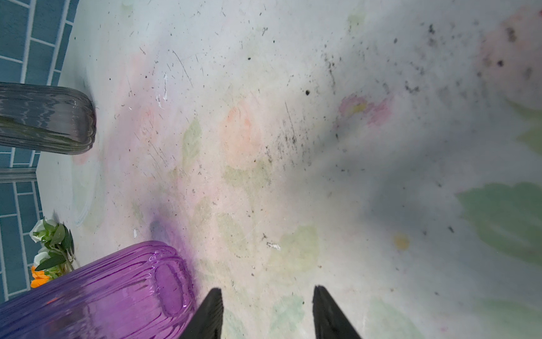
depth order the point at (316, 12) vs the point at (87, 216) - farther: point at (87, 216)
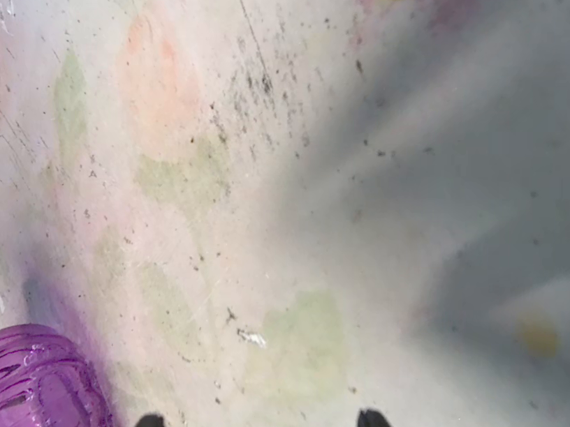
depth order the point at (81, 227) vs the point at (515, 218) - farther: point at (81, 227)
